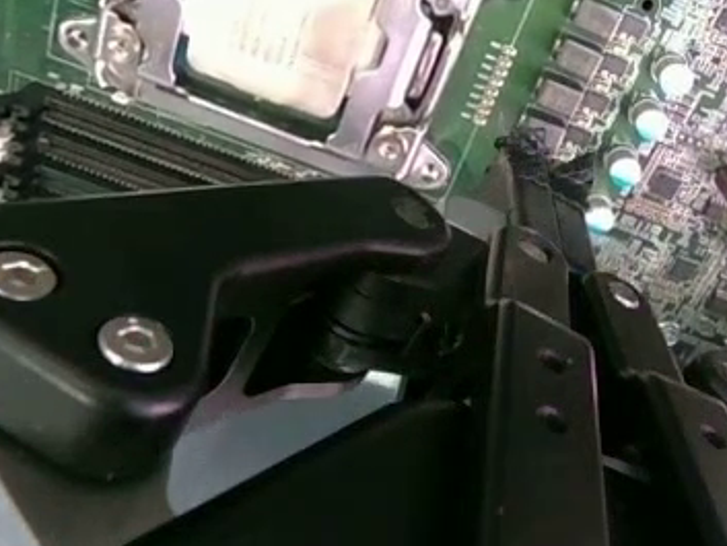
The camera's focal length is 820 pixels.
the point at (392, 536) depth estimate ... 2.8 inches.
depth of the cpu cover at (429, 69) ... 7.7 inches.
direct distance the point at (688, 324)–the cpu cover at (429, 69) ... 4.2 inches.
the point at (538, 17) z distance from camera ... 7.5 inches.
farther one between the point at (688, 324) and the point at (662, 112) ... The point at (688, 324).
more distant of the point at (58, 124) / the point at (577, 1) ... The point at (58, 124).
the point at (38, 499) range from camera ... 2.8 inches.
